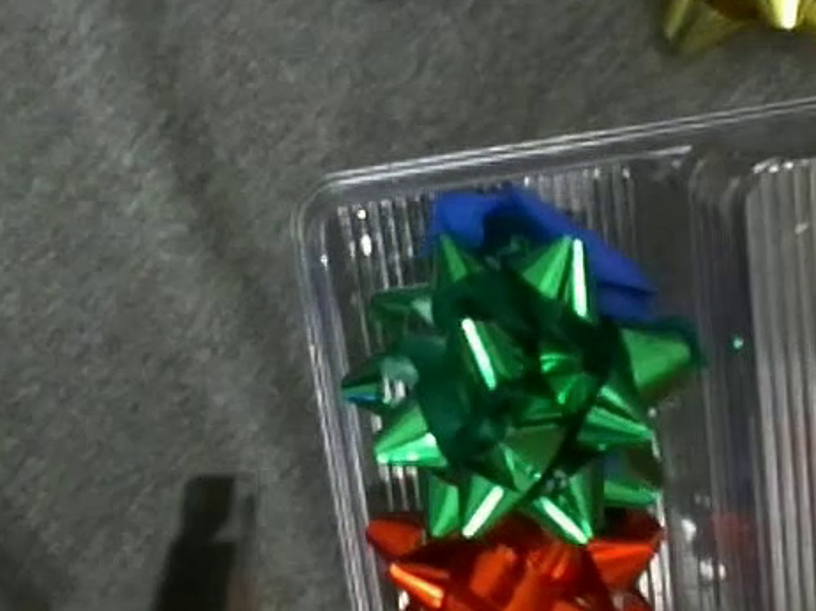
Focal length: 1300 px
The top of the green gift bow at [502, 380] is 36 millimeters above the table.
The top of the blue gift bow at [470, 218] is 35 millimeters above the table.
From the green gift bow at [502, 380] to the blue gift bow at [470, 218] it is 36 millimeters.
